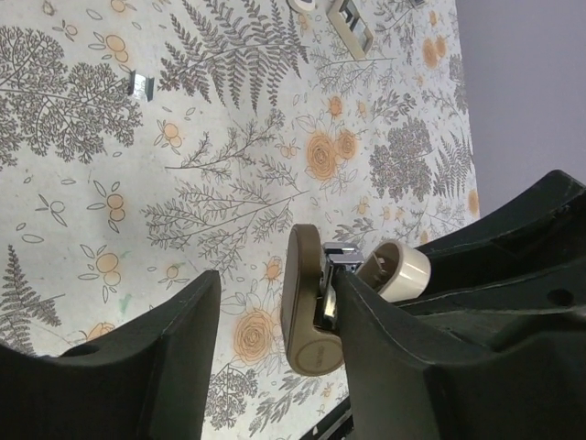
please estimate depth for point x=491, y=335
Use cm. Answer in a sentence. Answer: Seen from the camera, point x=491, y=335 lies at a depth of 16.4 centimeters.
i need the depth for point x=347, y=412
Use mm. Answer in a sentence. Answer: Point x=347, y=412 appears at a camera distance of 389 millimeters.
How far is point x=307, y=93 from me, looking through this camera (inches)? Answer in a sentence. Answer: In camera coordinates, point x=307, y=93 has a depth of 14.1 inches.
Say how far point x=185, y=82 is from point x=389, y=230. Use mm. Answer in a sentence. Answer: Going straight from point x=185, y=82 to point x=389, y=230 covers 279 millimeters.
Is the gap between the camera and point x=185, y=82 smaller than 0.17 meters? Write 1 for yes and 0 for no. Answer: 0
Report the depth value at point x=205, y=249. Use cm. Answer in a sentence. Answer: Point x=205, y=249 lies at roughly 27.9 centimeters from the camera.
